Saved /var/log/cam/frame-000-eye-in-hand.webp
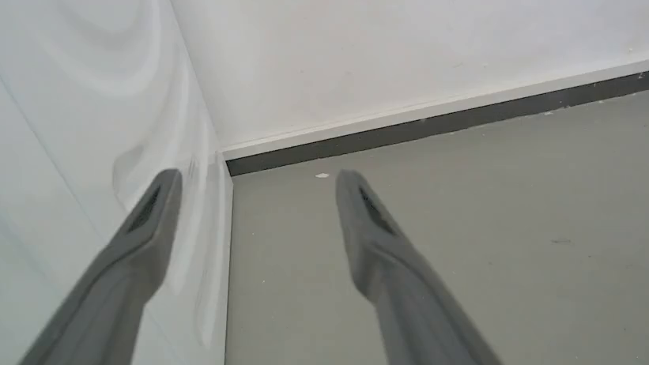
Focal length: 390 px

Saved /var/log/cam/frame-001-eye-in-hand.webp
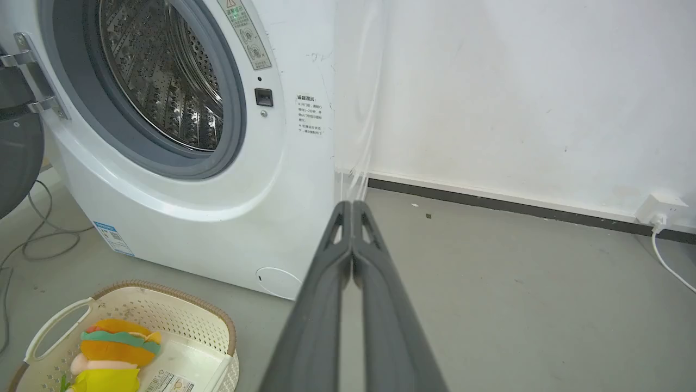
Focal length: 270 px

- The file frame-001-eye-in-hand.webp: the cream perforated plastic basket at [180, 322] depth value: 20.7 inches
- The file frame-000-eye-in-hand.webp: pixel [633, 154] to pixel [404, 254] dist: 30.4 inches
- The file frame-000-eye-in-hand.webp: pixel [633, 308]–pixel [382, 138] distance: 17.1 inches
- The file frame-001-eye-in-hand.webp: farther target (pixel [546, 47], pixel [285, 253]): pixel [546, 47]
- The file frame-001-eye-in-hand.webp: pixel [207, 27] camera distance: 12.1 inches
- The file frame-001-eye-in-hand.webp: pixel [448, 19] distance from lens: 25.7 inches
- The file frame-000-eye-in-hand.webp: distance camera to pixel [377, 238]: 3.6 inches
